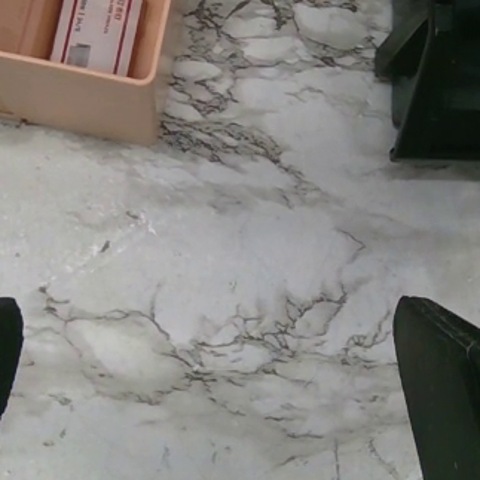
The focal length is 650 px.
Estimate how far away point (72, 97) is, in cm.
26.3
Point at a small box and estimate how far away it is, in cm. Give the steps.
Location: (95, 36)
Edges: (59, 16), (136, 33)
Apparent size = √((136 − 59)² + (33 − 16)²) = 79 px
Physical size ≈ 3.8 cm
Depth = focal length × physical size / apparent size = 650 × 3.8 / 79 = 31.3 cm
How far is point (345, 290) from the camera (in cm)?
32.2
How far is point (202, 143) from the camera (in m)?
0.324
